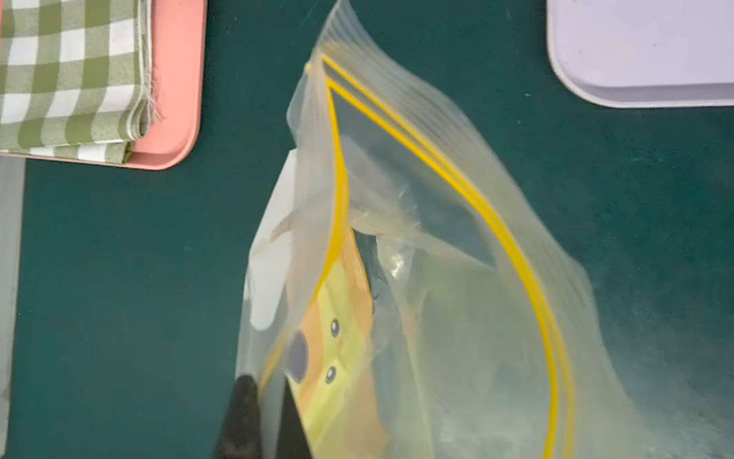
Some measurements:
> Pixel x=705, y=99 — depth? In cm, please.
27 cm
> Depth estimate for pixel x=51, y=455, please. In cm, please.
36 cm
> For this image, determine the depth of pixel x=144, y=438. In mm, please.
342 mm
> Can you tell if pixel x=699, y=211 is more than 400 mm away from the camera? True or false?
false
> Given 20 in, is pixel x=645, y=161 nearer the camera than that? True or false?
true
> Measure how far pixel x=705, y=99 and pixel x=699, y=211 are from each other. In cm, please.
5 cm
